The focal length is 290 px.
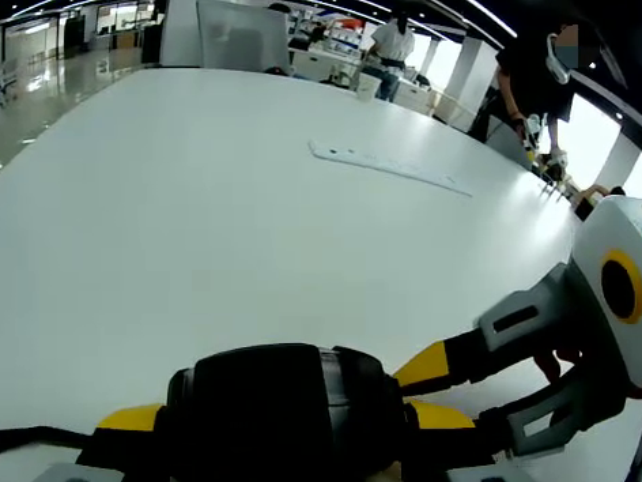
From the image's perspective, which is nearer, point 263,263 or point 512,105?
point 263,263

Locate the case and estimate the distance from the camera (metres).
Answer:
(280, 420), 0.062 metres

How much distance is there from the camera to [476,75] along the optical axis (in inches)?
172.98

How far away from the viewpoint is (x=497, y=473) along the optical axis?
0.047 meters

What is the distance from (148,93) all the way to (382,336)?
24.81 inches

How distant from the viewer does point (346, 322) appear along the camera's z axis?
19.4 centimetres

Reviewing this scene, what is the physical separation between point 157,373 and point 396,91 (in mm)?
3302

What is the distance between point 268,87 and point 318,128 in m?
0.287

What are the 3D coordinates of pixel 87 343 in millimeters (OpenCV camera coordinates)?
(-140, 58, 122)

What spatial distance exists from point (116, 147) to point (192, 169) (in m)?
0.129

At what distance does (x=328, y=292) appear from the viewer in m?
0.210

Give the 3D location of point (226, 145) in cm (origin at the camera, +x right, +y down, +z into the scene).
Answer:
(-11.9, -12.7, 34.3)

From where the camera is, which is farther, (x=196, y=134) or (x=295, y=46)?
(x=295, y=46)

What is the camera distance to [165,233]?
0.673ft

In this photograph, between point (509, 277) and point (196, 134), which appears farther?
point (196, 134)

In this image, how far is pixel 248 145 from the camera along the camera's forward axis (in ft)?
1.173

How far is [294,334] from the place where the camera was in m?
0.175

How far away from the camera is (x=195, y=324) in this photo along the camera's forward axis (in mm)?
159
